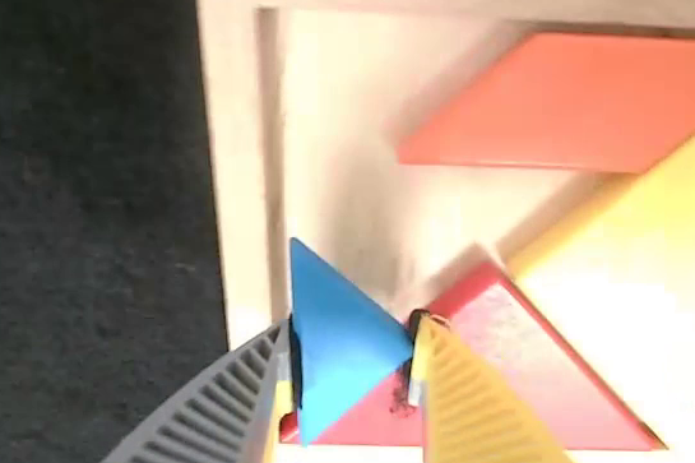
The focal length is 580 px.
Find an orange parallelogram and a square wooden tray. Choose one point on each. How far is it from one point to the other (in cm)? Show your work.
Orange parallelogram: pixel (587, 103), depth ≈ 11.0 cm
Square wooden tray: pixel (226, 144), depth ≈ 11.6 cm
Gap in the image plane ≈ 7.0 cm
Depth gap = 11.6 - 11.0 = 0.6 cm
Distance = √(gap in the image plane² + depth gap²) = √(7.0² + 0.6²) = 7.0 cm
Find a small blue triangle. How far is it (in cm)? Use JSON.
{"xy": [333, 360], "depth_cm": 11.0}
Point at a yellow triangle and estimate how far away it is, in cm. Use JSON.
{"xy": [679, 246], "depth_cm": 12.4}
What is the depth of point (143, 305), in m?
0.138
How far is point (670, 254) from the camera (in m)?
0.125
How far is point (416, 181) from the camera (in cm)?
12.1
